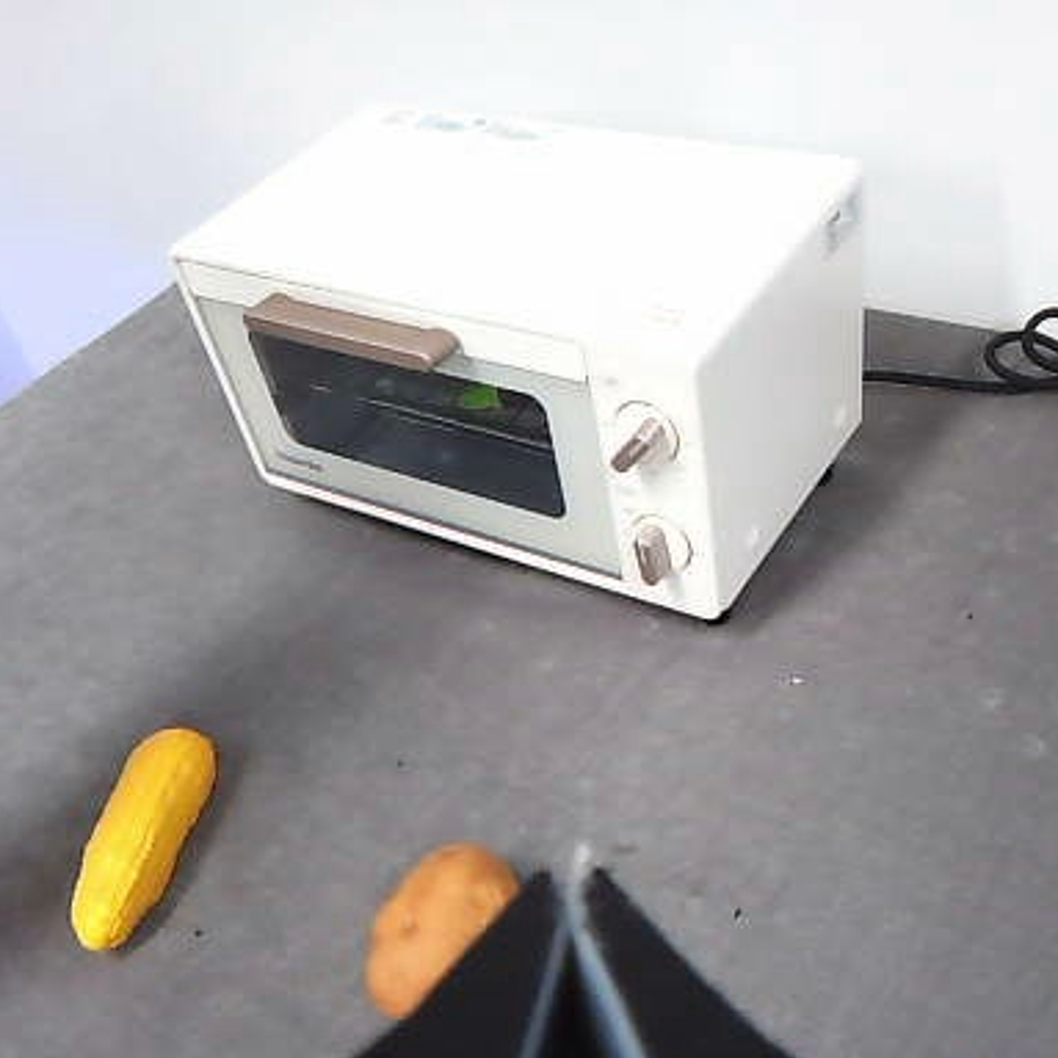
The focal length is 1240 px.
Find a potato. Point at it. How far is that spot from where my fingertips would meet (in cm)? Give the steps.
Where the fingertips would meet: at (573, 899), depth ≈ 13.4 cm
Potato: at (451, 896), depth ≈ 57.7 cm
Ahead = object depth − fingertip depth = 57.7 − 13.4 = 44.3 cm
Right of the fingertips ≈ -5.7 cm
Down from the fingertips ≈ 8.4 cm
Straight-line distance = √(ahead² + right² + down²) = √(44.3² + (-5.7)² + 8.4²) = 45.4 cm
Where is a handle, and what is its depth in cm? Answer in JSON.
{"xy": [280, 316], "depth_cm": 71.6}
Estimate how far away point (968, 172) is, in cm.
83.1
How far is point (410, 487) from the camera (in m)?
0.792
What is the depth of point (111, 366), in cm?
105.9
